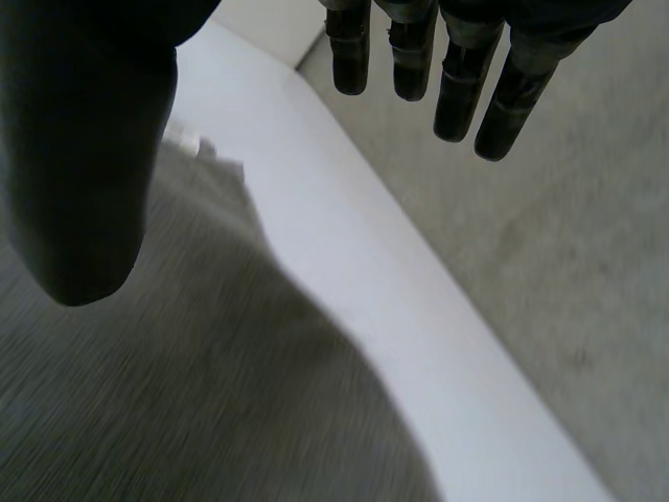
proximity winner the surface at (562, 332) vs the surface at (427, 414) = The surface at (427, 414).
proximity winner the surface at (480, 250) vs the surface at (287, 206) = The surface at (287, 206).
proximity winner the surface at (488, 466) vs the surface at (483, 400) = The surface at (488, 466).
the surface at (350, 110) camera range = 81.7 cm.
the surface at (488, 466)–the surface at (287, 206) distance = 31.9 cm.
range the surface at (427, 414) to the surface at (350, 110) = 62.0 cm.
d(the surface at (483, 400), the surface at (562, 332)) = 17.9 cm.
